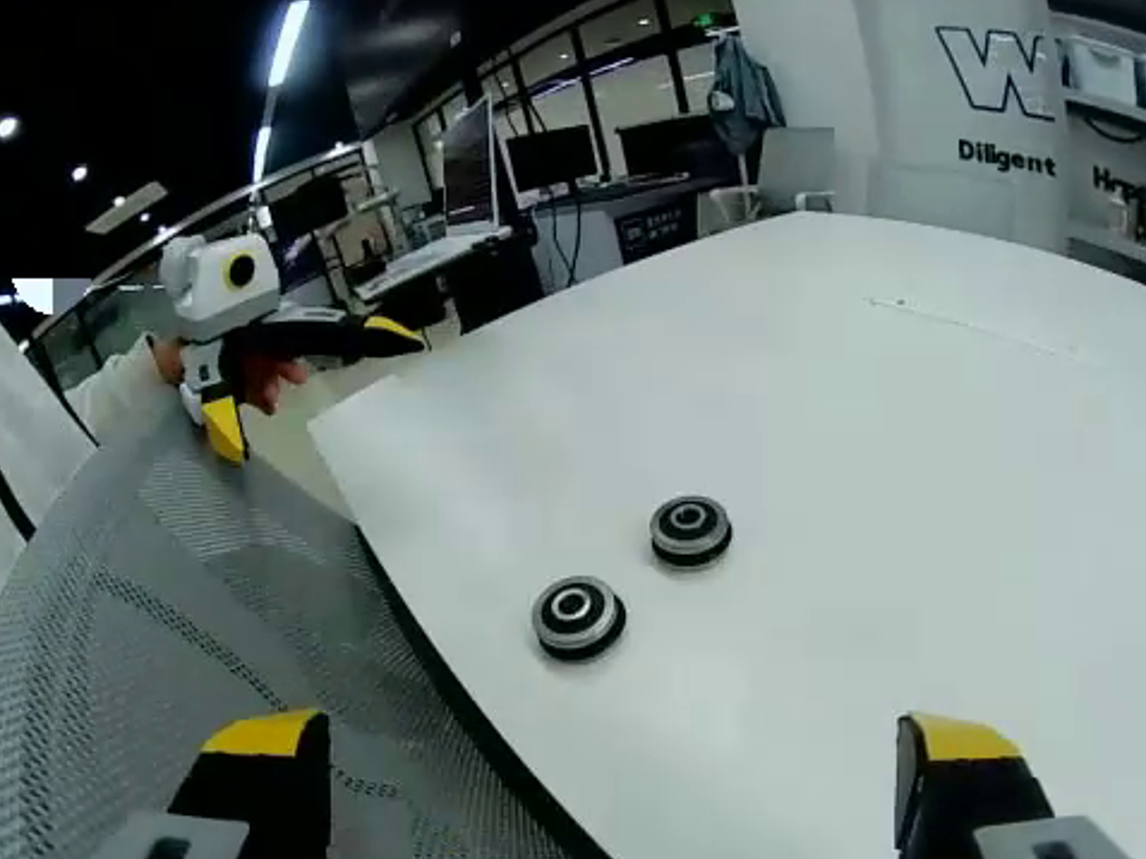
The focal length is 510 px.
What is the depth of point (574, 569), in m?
0.278
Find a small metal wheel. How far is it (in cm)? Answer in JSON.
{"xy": [578, 615], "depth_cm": 22.8}
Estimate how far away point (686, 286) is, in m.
0.618
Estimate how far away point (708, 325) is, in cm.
50.2
